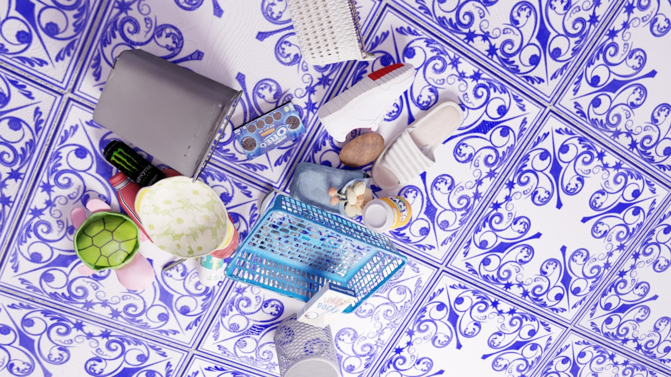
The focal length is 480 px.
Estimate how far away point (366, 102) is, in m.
1.043
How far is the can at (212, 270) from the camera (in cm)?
116.7
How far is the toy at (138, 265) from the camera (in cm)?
109.6
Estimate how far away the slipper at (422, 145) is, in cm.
115.7
